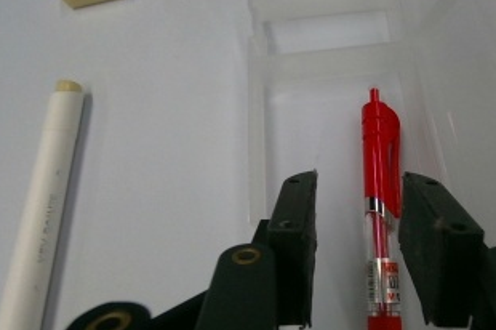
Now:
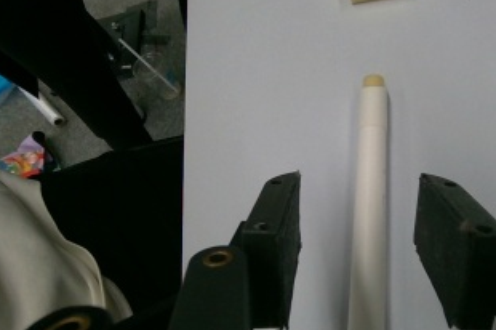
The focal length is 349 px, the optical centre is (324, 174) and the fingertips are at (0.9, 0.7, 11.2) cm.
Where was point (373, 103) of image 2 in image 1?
[56, 108]
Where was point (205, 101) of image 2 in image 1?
out of view
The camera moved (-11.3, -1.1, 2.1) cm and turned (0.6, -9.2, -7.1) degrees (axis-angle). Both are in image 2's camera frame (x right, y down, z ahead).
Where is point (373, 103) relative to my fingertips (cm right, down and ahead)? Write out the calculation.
Match in image 1: (56, 108)
Lens distortion: small
With the camera's turn undone = (56, 108) rotated by (-0.6, 9.2, 7.1) degrees = (145, 92)
Disparity in x = 145 − 373 = -228 px
Pixels from centre = 145 − 324 = -179 px
Depth = (focal length × move right − pixels from centre × move ahead) / disparity = (349 × (-11.3) − (-179) × 2.1) / (-228) = (-3943.7 − (-375.9)) / (-228) = -3567.8 / (-228) = 15.6 cm
Right of the camera = (x − centre x) × depth / focal length = (373 − 324) × 15.6 / 349 = 2.2 cm
Down from the camera = (y − centre y) × depth / focal length = (103 − 174) × 15.6 / 349 = -3.2 cm
From the fingertips = (right, down, depth) − fingertips = (2.2, -3.2, 15.6) − (0.9, 0.7, 11.2) = (1.3, -3.9, 4.4) cm
Between the fingers? no
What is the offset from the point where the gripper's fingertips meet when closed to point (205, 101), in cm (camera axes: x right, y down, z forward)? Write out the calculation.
Match in image 1: out of view, so can't triangulate
Estimated depth ≈ 18.5 cm
Right of the camera = (x − centre x) × depth / focal length = (205 − 324) × 18.5 / 349 = -6.3 cm
Down from the camera = (y − centre y) × depth / focal length = (101 − 174) × 18.5 / 349 = -3.9 cm
From the fingertips = (right, down, depth) − fingertips = (-6.3, -3.9, 18.5) − (0.9, 0.7, 11.2) = (-7.2, -4.6, 7.3) cm
Between the fingers? no
